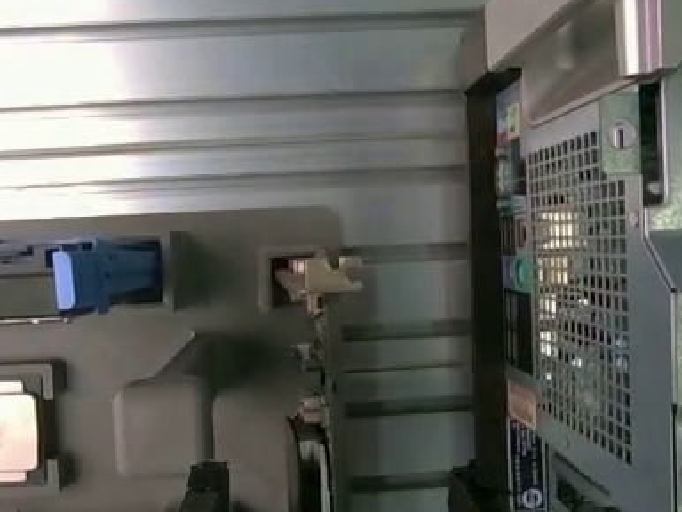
Is the point at (647, 431) in front of the point at (283, 336), as seen from the camera?
Yep.
Could you tell me how far apart the point at (567, 15) and the point at (283, 336) really are in cm? Round it. Reply in plain English.
Measured point to point, the point at (567, 15) and the point at (283, 336) are 20 cm apart.
If I drew a straight line from the point at (647, 431) to the point at (443, 91), how long would it be in cm? Round it. Reply in plain English.
The distance from the point at (647, 431) to the point at (443, 91) is 21 cm.
Which is farther away in this picture, the point at (404, 447) or the point at (567, 15)? Reply in plain English.
Given the point at (404, 447) and the point at (567, 15), the farther one from the lens is the point at (404, 447).
what is distance of the point at (318, 262) to the camera
Report lengths in cm. Round it. Reply in plain English.
The camera is separated from the point at (318, 262) by 23 cm.
